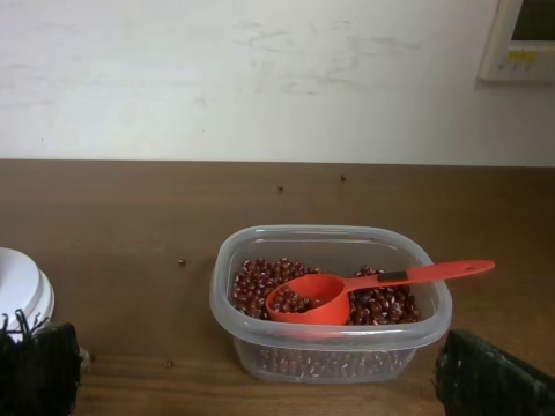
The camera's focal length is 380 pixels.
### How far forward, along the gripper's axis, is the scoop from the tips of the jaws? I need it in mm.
158 mm.

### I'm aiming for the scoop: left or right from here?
Right.

